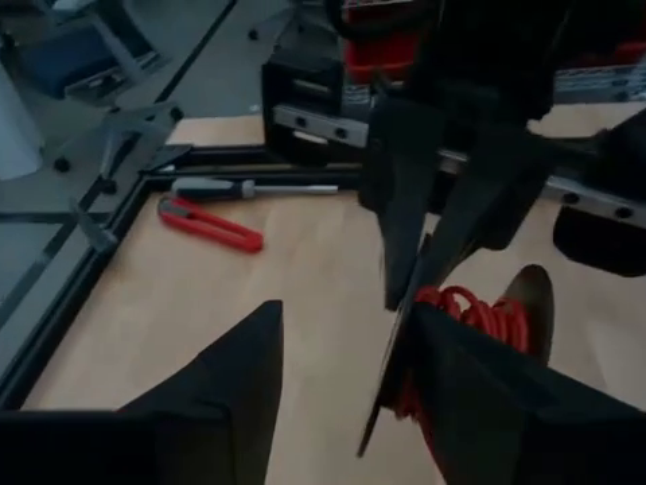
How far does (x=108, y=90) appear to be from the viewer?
5.861ft

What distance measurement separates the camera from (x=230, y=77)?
2661 mm

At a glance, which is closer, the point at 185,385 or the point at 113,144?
the point at 185,385

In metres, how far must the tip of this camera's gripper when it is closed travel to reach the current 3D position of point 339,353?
0.271

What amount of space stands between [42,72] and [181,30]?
1966 millimetres

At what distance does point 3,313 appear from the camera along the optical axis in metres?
1.494

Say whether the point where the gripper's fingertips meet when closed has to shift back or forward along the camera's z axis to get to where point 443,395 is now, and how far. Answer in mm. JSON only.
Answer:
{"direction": "back", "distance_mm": 25}

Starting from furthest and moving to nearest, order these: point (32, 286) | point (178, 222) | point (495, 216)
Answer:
point (32, 286) → point (178, 222) → point (495, 216)

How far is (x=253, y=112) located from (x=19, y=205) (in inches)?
47.51

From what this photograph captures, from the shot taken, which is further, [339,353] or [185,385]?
[339,353]

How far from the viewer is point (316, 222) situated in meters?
0.489

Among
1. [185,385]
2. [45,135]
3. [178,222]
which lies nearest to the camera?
[185,385]

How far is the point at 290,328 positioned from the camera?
15.49 inches

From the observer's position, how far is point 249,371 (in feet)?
0.225

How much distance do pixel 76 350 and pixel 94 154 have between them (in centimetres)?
210.6

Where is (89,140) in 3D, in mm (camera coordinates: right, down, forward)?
(-1200, -523, 2193)

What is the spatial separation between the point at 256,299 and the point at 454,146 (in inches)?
11.02

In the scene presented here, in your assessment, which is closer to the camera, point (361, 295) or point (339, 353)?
point (339, 353)

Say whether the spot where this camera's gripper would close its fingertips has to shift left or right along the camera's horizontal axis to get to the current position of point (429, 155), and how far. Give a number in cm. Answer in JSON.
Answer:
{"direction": "right", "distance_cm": 3.4}

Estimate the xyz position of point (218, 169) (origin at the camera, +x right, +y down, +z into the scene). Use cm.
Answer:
(-13.6, -9.5, 56.4)

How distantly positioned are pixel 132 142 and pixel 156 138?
0.152 m

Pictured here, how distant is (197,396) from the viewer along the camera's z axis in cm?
6.0

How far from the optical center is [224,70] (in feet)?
8.985

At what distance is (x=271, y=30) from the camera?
3133 mm

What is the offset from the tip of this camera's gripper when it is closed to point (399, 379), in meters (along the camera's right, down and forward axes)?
(0.013, 0.014, 0.000)

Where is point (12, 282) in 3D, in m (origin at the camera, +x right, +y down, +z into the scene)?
(-1.179, 0.151, 1.602)

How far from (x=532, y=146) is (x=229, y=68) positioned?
289.4 cm
